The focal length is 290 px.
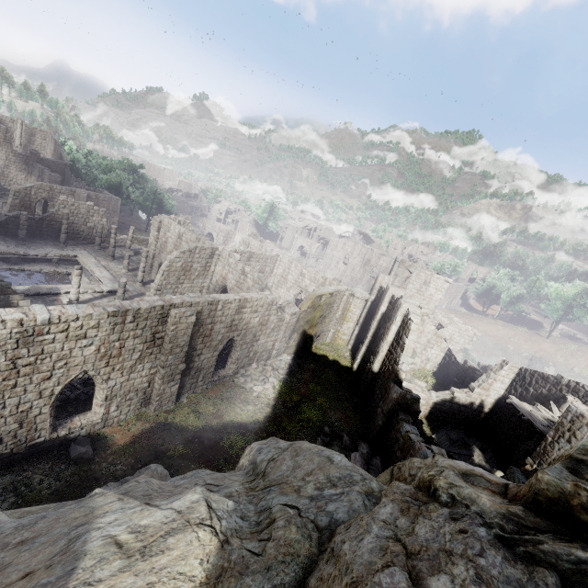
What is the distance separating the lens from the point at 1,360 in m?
9.71

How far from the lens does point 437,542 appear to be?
2855 mm

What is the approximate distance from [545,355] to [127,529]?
72.9m

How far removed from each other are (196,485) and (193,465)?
11098 mm

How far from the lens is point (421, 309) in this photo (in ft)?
69.1

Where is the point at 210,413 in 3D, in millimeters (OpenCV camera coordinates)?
(-4834, 6971, 17094)

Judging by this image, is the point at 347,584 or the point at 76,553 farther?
the point at 76,553

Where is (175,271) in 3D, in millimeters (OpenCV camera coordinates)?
(-10124, -1915, 25016)

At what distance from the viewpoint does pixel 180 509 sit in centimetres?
390

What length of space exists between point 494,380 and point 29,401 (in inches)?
1068

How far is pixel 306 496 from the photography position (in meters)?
4.61

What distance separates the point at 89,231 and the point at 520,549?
44.7 meters

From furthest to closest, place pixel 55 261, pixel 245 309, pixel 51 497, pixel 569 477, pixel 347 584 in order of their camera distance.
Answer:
pixel 55 261, pixel 245 309, pixel 51 497, pixel 569 477, pixel 347 584

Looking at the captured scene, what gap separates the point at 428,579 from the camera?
99.6 inches

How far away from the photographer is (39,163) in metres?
53.0

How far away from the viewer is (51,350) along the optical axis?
35.5ft

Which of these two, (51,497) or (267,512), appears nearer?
(267,512)

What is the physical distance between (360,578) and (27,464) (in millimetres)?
15316

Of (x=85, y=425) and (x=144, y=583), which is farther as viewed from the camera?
(x=85, y=425)

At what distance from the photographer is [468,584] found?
7.97 ft

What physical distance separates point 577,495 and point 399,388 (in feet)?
50.1

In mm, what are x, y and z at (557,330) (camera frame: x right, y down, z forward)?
(68379, 9428, 76375)

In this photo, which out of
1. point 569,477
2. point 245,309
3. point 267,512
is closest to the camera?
point 569,477
